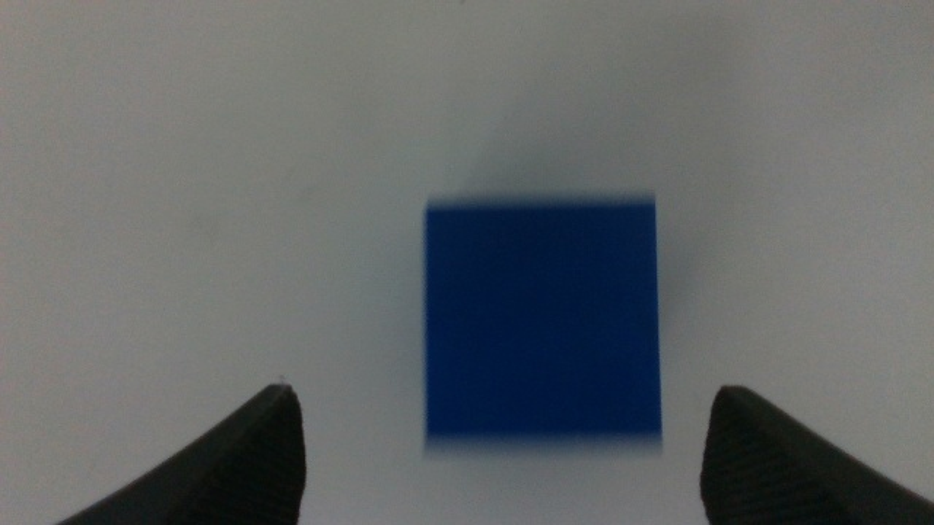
Expressed in the hand's own frame, the displacement to the cube is 0.010 metres to the right, 0.013 metres up and 0.024 metres forward.
